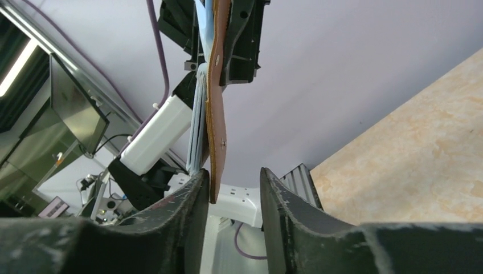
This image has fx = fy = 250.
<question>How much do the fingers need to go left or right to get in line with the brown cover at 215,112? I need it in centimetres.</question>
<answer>left 1.1 cm</answer>
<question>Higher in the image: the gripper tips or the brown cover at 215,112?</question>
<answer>the brown cover at 215,112</answer>
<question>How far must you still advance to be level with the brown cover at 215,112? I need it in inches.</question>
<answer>1.0 in</answer>
